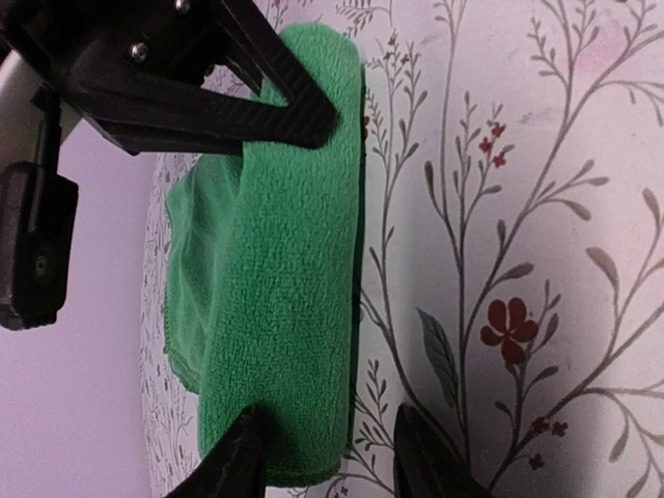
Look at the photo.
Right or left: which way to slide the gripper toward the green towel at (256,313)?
Left.
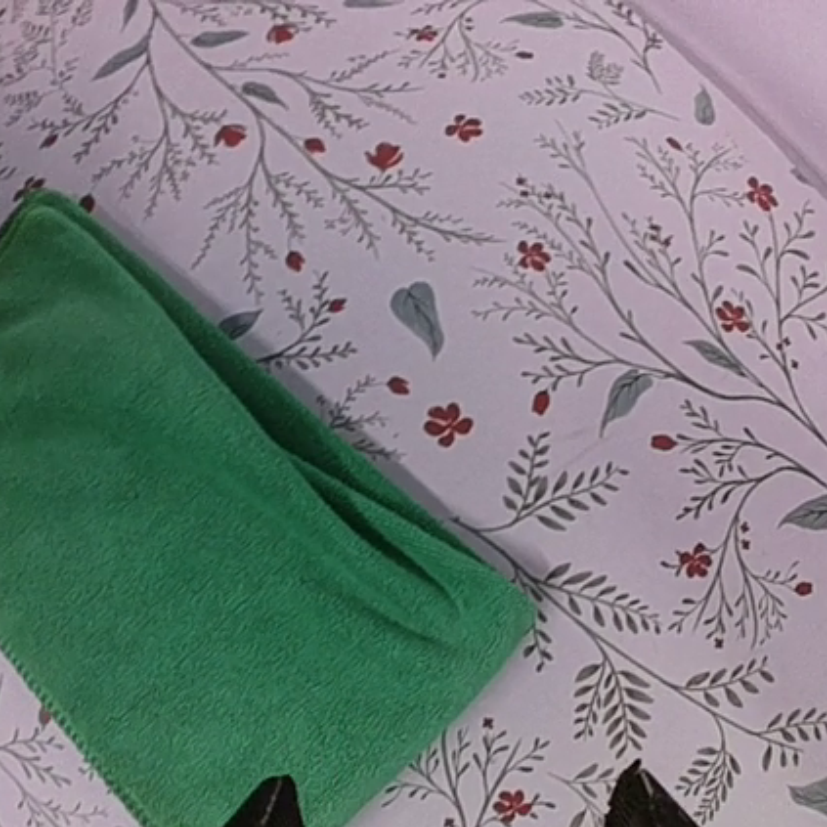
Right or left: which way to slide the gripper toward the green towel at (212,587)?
Left.
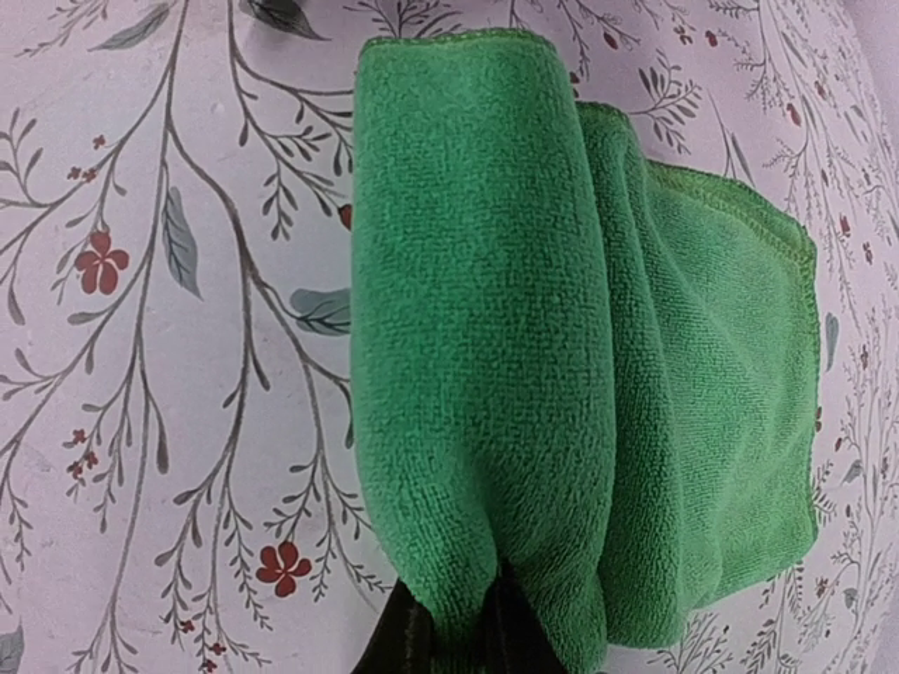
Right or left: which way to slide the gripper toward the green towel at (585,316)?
Right.
